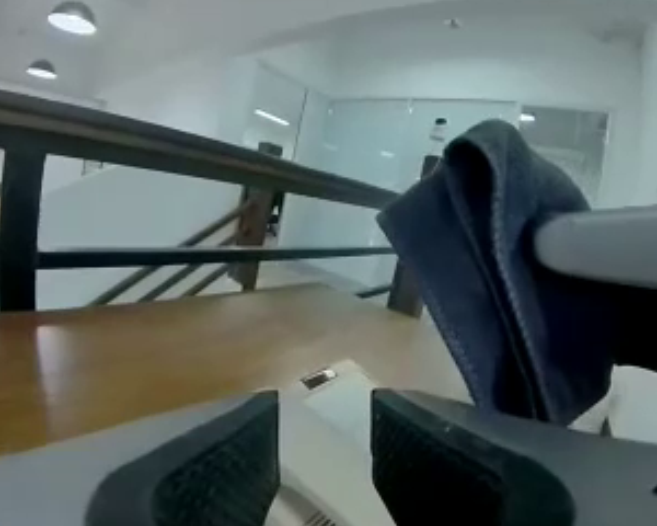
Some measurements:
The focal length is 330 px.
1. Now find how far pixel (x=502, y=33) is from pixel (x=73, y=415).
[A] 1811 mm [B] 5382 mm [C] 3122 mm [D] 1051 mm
B
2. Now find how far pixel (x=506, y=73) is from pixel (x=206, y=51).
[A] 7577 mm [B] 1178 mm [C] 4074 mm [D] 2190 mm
C
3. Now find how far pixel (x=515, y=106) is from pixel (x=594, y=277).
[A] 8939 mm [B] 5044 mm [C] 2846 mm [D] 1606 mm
B
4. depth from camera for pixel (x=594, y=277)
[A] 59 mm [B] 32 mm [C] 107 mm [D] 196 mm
C
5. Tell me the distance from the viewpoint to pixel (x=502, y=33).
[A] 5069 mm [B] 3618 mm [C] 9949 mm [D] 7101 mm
B
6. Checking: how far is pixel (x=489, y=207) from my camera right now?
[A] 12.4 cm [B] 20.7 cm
A
